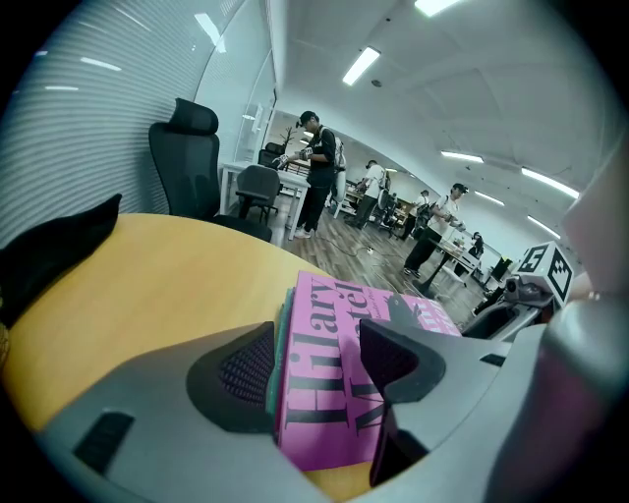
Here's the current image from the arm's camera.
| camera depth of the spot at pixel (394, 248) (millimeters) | 3218 |
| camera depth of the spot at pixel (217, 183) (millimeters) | 842 |
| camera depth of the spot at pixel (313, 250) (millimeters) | 1910 |
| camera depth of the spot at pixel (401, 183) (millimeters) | 4021 |
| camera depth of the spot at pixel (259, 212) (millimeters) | 2289 |
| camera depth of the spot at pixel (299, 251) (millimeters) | 1761 |
